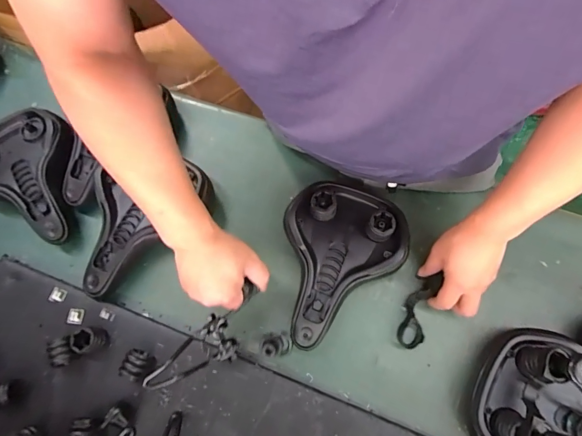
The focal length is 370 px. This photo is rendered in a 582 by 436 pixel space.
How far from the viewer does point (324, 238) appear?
55.8cm

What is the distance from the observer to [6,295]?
59.3cm

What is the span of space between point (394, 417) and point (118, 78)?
21.25 inches

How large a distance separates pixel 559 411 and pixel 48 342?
71.7 cm

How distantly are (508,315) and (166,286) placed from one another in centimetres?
53.5

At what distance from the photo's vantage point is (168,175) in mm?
403

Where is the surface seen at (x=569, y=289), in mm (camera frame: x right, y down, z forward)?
(424, 109, 561)

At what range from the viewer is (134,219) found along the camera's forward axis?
0.597m

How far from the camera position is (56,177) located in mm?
627

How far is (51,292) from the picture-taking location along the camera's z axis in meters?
0.594

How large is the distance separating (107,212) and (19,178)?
0.180m

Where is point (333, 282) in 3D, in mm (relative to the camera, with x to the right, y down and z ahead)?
(63, 93, 543)

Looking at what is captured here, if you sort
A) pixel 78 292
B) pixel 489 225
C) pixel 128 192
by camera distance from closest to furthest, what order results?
pixel 128 192 < pixel 489 225 < pixel 78 292

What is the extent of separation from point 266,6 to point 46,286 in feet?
1.905

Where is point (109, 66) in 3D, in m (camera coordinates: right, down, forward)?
(-0.162, -0.135, 0.336)

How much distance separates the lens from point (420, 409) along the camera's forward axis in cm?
52.3

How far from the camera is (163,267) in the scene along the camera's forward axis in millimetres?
611

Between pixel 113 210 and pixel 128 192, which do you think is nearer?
pixel 128 192

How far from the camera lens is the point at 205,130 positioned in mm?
705

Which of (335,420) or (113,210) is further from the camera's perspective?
(113,210)

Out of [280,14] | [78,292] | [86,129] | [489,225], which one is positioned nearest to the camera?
[280,14]

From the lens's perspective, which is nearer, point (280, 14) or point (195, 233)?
point (280, 14)

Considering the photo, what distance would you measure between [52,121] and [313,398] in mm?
619
